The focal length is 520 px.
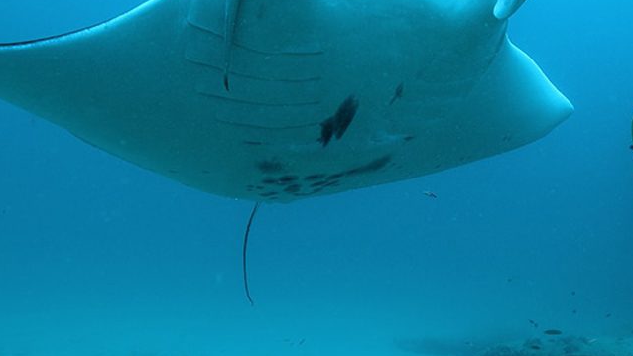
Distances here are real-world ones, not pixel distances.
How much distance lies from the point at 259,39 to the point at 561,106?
2.33 meters

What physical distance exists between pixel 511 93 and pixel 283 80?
1494 mm

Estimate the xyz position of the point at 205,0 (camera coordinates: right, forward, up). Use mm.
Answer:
(-365, 1765, 595)

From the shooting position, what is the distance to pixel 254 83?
2.09m

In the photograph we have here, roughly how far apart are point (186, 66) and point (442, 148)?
5.41 feet

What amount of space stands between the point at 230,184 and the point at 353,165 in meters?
0.77

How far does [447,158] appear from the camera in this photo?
3338 mm

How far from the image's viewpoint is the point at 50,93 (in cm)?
223

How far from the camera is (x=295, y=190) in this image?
10.4 ft

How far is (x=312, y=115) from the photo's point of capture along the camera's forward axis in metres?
2.27

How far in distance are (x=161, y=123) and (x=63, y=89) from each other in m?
0.41

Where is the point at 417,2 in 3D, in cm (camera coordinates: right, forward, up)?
(38, 194, 67)

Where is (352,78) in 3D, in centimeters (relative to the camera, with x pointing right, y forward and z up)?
(15, 212, 41)

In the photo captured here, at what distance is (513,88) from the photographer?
2.86 metres

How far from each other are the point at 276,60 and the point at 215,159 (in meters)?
0.90

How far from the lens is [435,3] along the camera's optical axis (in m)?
1.96

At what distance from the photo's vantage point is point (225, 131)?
7.98ft

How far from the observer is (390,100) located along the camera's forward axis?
232 centimetres
